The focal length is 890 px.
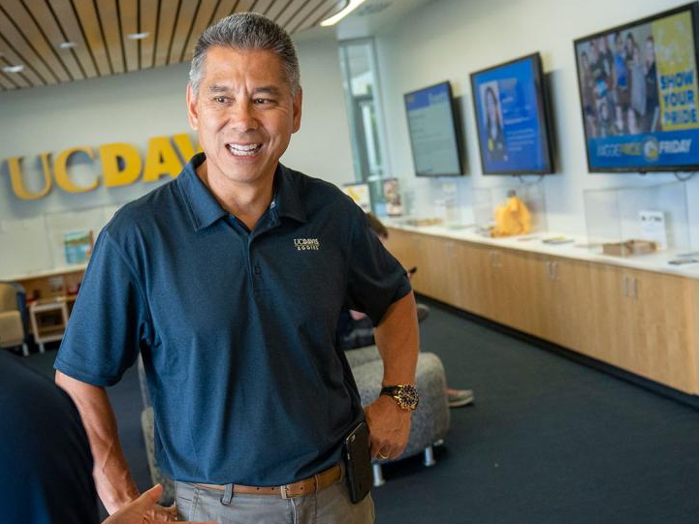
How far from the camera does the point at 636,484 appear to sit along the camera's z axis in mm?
4480

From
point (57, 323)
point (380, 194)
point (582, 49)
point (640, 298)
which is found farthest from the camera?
point (380, 194)

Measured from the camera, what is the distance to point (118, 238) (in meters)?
1.90

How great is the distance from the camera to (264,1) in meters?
6.60

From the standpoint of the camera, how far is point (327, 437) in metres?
1.92

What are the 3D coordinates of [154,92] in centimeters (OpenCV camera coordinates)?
(-244, -212, 1117)

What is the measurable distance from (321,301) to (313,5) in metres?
5.53

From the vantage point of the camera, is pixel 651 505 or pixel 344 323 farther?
pixel 344 323

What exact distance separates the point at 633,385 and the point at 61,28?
4.80 m

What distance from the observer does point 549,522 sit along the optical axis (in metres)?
4.19

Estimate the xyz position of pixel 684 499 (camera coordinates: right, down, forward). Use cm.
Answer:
(158, 112, 423)

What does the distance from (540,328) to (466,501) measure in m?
3.16

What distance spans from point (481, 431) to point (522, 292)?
235cm

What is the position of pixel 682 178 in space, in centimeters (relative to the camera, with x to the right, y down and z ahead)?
(235, -59, 643)

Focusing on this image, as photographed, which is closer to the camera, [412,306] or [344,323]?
[412,306]

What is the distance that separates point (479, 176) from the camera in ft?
33.4

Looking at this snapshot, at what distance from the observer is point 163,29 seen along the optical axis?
7.42 metres

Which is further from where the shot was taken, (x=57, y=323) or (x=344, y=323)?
(x=57, y=323)

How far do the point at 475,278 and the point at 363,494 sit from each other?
698 cm

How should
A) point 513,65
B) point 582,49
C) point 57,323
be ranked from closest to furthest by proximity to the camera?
point 582,49
point 513,65
point 57,323

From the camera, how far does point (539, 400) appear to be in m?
6.18

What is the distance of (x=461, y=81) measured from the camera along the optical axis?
10146 mm

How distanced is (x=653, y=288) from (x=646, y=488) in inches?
65.6
